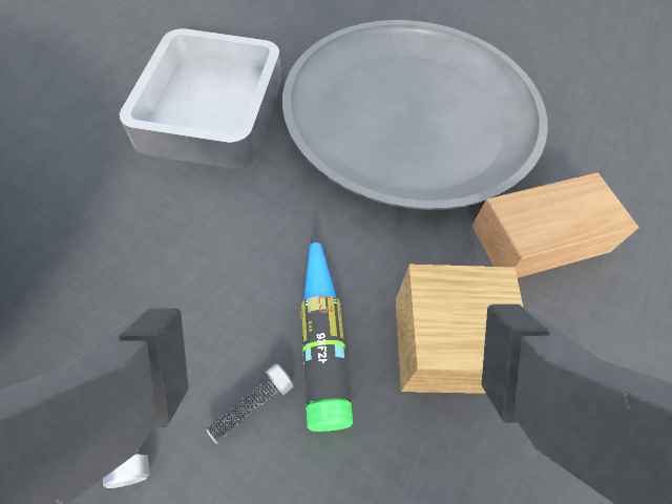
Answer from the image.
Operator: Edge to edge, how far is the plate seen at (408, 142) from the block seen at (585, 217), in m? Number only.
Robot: 0.004
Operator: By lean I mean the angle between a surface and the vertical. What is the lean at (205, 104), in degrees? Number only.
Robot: 90
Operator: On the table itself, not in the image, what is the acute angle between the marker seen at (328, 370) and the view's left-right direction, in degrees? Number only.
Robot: 85
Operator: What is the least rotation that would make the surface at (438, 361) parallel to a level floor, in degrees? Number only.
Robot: 0
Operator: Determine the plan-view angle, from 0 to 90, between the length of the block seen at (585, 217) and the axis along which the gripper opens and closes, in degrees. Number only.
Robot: 16
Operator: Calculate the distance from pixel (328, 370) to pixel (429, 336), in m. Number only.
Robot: 0.043
